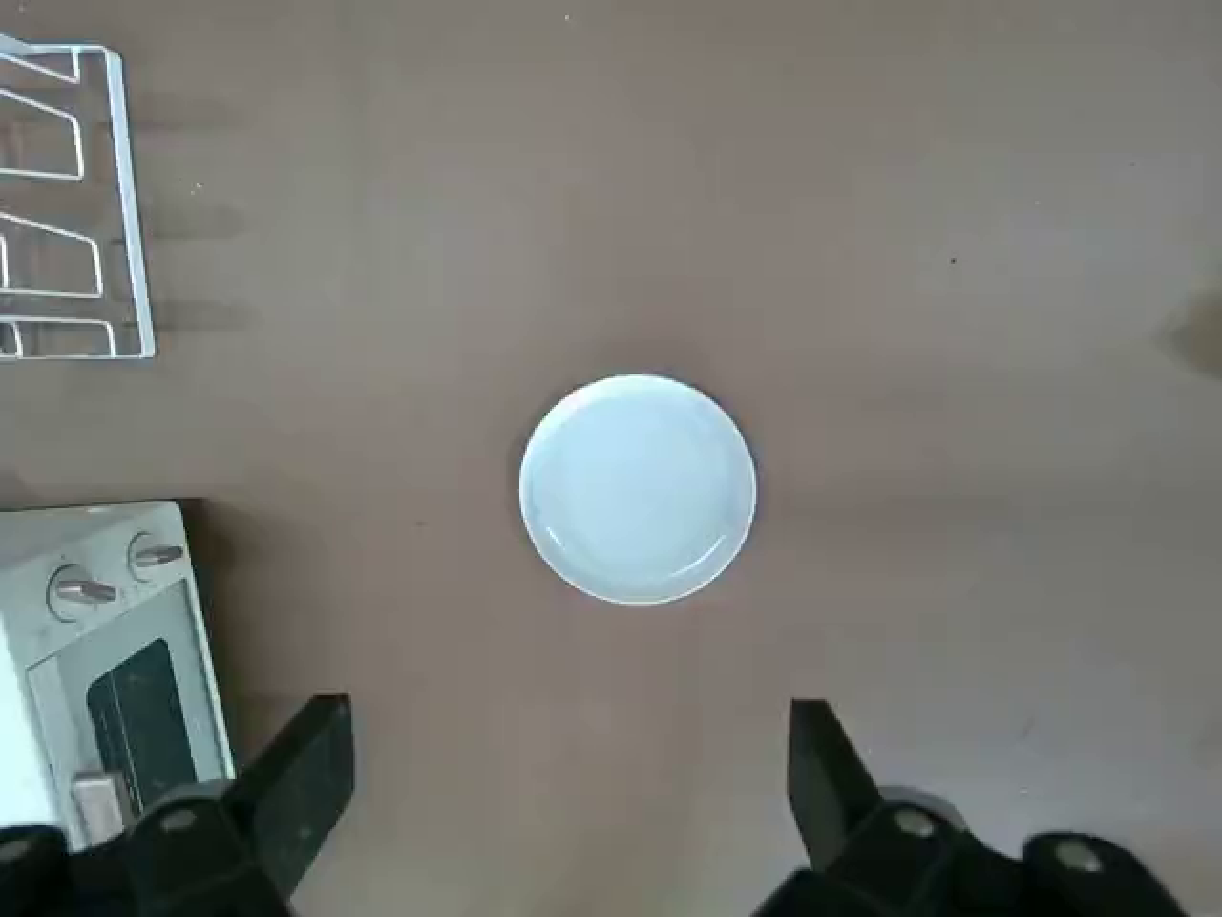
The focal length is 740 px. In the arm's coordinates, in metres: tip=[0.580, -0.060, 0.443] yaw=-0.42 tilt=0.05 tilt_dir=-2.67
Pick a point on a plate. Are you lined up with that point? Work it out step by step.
Plate: pixel (640, 488)
Where the gripper would land: (630, 442)
Error right in the image ≈ 0.008 m
Error up in the image ≈ -0.037 m
Image right, in the arm's axes = (cos(yaw), sin(yaw)) = (cos(-0.42), sin(-0.42)) = (0.913, -0.408)
Image up, in the arm's axes = (-sin(yaw), cos(yaw)) = (0.408, 0.913)
Move = error right × image right + error up × image up = 0.008 × (0.913, -0.408) + (-0.037) × (0.408, 0.913) = (-0.008, -0.037) m
New position = tip + move = (0.580, -0.060) + (-0.008, -0.037) = (0.572, -0.097) m
Length of the move = √((-0.008)² + (-0.037)²) = 0.038 m
Lined up (within 0.02 m)? 0.038 ≥ 0.02, so no
